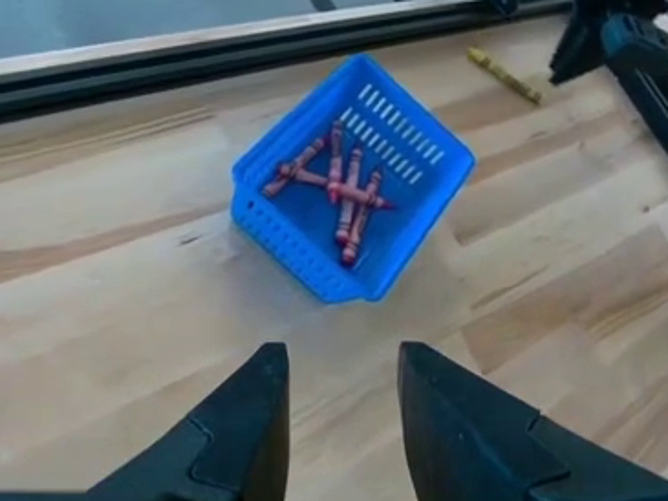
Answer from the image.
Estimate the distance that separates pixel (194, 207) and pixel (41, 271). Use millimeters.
approx. 102 mm
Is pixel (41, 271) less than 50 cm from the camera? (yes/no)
yes
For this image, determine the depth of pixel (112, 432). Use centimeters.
approx. 30.4 cm
